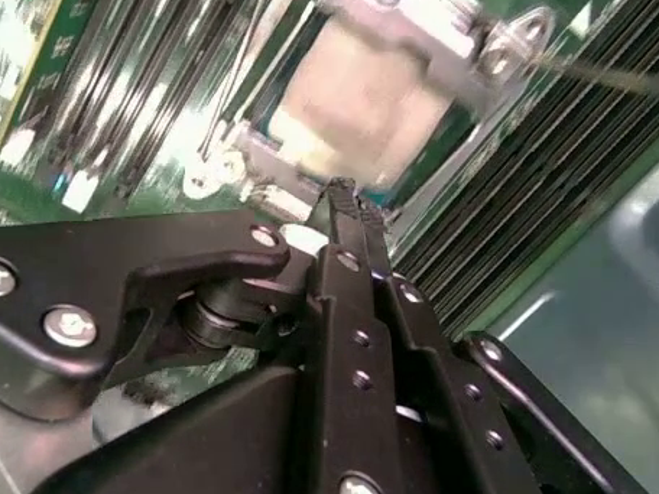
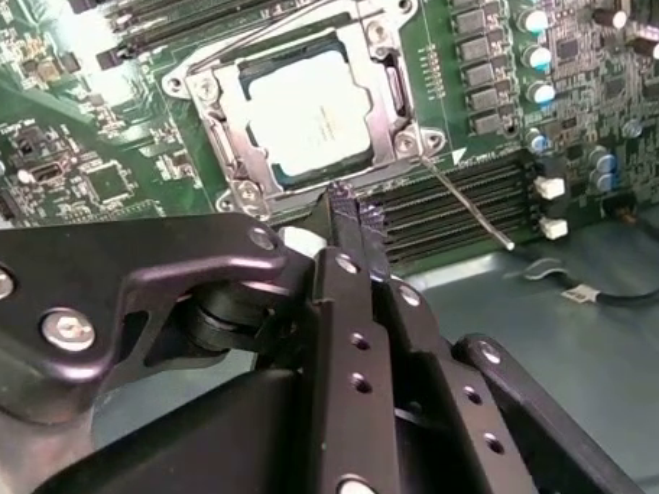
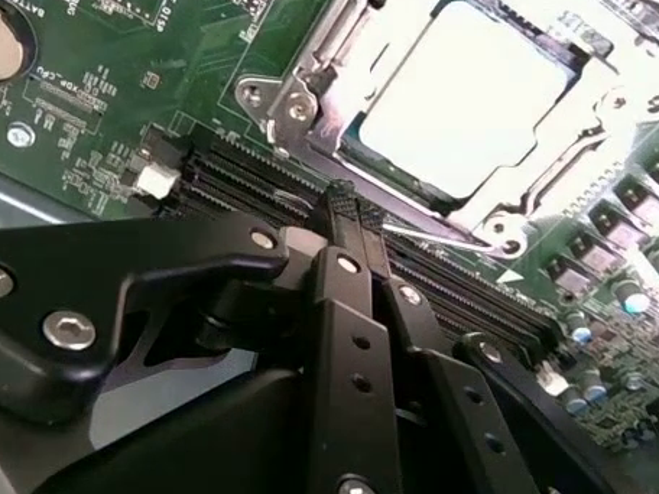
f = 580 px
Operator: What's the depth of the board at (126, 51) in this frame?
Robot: 15.0 cm
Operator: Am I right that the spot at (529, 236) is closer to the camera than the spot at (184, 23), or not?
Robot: No
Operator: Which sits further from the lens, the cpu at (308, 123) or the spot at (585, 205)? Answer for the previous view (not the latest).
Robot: The spot at (585, 205)
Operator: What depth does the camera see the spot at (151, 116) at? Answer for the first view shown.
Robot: 16.8 cm
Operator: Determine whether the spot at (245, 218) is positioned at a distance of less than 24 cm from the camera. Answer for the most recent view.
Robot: Yes
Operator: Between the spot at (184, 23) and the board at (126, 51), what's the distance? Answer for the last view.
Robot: 1.8 cm
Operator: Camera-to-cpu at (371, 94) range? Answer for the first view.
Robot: 16.6 cm
